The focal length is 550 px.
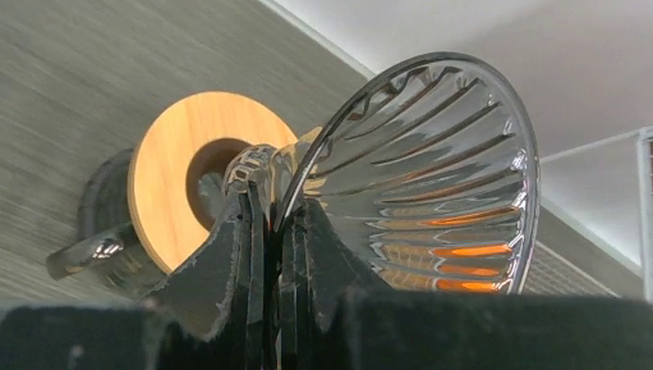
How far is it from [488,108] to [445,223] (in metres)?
0.04

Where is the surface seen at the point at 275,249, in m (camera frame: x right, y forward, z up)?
(-0.011, 0.118, -0.013)

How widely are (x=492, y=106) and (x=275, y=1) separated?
0.39 metres

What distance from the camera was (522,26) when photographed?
49.9 centimetres

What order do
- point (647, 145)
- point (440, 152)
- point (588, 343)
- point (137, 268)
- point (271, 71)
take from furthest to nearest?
point (271, 71)
point (647, 145)
point (137, 268)
point (440, 152)
point (588, 343)

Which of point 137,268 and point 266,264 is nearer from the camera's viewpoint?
point 266,264

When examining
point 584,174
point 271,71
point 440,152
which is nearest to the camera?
point 440,152

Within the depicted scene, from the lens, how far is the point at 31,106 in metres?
0.36

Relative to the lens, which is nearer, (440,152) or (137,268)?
(440,152)

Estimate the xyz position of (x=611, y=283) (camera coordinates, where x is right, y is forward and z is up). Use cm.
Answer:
(37.7, 77.3, -12.9)

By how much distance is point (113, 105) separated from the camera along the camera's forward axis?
0.39 meters

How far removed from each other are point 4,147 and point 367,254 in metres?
0.28

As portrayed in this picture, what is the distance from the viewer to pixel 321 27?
539 mm

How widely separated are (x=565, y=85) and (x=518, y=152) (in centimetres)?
42.8

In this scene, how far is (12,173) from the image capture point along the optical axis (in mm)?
343

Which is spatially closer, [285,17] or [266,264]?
[266,264]

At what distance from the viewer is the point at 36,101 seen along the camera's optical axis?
1.184 feet

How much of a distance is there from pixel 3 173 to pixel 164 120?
125 mm

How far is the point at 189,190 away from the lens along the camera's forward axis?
0.994 feet

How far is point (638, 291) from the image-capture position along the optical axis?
0.81 m

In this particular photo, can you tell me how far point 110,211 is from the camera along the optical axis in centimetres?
36.2

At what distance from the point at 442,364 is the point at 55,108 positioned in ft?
1.29

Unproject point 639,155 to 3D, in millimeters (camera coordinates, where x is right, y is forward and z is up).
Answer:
(197, 361, 19)
